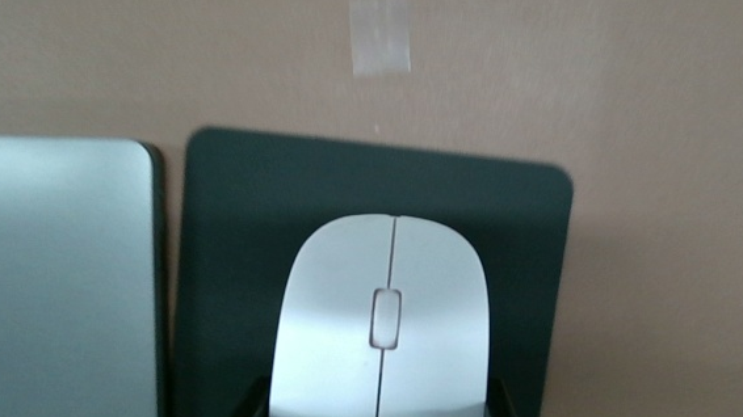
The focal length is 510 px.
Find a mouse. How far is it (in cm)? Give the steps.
Pixel: (377, 395)
Edge pixels: (273, 363), (486, 376)
Span in pixels = √((486 − 273)² + (376 − 363)²) = 213 px
Actual span ≈ 6.0 cm
Distance from the camera = focal length × actual span / span in pixels = 510 × 6.0 / 213 = 14.4 cm
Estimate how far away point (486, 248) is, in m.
0.207
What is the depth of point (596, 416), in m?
0.213
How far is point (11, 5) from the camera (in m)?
0.203
